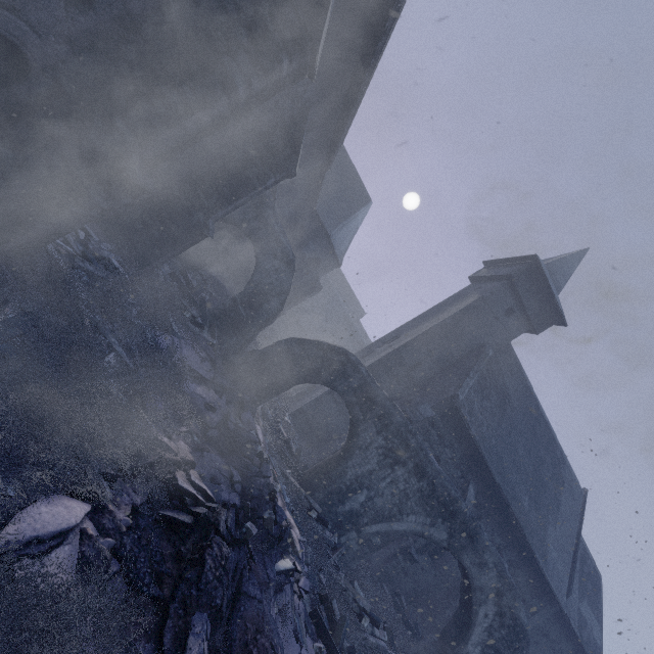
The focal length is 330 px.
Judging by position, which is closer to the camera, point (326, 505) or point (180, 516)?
point (180, 516)

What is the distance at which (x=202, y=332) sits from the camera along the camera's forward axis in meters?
9.79

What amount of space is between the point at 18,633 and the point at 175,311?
7.11 m

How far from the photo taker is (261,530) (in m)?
5.91

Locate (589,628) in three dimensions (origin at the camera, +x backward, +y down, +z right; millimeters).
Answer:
(-18672, 17242, 14967)

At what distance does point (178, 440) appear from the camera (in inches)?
218

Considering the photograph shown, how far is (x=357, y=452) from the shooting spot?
1049 centimetres

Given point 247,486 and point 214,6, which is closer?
point 214,6

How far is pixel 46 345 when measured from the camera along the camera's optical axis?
3.91 meters

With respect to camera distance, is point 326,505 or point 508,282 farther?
point 508,282

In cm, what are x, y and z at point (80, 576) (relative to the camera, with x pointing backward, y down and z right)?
(-280, 214, -211)

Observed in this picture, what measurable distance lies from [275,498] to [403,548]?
10338 mm

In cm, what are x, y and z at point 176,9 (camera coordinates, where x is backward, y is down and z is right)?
(-398, -386, -183)

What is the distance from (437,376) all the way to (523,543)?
913cm

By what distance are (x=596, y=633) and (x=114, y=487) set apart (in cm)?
2879

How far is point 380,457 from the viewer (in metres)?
10.6

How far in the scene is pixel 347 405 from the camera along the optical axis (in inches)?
411

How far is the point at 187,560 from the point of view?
3.77 metres

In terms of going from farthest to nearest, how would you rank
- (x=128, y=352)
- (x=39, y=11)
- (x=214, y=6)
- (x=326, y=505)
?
(x=326, y=505)
(x=128, y=352)
(x=214, y=6)
(x=39, y=11)

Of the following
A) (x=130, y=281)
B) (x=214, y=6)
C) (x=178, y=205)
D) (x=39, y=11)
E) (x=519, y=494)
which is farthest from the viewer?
(x=519, y=494)

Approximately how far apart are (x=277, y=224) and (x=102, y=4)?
7.94 meters

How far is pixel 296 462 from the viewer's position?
37.1 ft

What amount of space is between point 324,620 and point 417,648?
7.81m
